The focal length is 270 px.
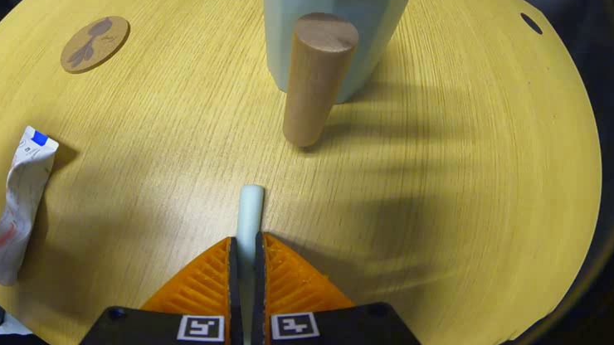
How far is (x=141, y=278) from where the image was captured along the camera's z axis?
0.131 meters

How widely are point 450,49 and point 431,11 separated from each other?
68 mm

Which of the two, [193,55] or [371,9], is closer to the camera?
[371,9]

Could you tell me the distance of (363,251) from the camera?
15.4 centimetres

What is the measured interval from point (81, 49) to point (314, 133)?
0.240m

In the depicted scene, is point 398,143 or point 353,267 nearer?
point 353,267

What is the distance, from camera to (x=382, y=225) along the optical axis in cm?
15.9

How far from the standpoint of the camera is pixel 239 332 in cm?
7.1

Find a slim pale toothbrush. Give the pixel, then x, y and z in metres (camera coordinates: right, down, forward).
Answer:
[250,218], at (-0.031, 0.030, 0.144)

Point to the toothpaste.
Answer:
(21,204)

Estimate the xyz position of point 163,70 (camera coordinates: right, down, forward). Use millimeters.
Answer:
(-108, -88, 166)

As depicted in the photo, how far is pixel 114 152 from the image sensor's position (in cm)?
14.6

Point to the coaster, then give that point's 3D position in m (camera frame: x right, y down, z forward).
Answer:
(95, 43), at (-0.194, -0.134, 0.160)

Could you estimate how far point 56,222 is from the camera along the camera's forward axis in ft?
0.413

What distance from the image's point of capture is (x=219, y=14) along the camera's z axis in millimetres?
186

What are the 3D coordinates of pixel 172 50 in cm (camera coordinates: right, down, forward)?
(-10.4, -11.1, 17.1)

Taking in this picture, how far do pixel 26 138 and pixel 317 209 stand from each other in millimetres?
223

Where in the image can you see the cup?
(331,14)

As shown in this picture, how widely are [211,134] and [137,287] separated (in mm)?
126

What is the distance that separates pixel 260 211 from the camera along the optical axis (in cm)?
14.9
